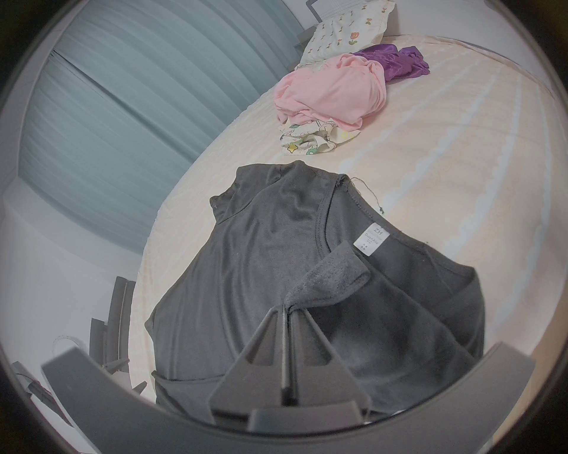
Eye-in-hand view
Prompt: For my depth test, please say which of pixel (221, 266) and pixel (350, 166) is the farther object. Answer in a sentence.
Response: Of pixel (221, 266) and pixel (350, 166), the more distant from the viewpoint is pixel (221, 266).

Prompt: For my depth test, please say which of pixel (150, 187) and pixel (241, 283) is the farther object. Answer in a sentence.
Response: Of pixel (150, 187) and pixel (241, 283), the more distant from the viewpoint is pixel (150, 187).

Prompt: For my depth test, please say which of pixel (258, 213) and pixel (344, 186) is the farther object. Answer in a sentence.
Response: Of pixel (258, 213) and pixel (344, 186), the more distant from the viewpoint is pixel (258, 213).

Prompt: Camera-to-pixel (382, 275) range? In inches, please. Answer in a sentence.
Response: The z-distance from the camera to pixel (382, 275) is 4.5 inches.

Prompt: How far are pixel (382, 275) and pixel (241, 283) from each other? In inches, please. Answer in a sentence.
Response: The vector from pixel (382, 275) to pixel (241, 283) has a length of 6.7 inches.

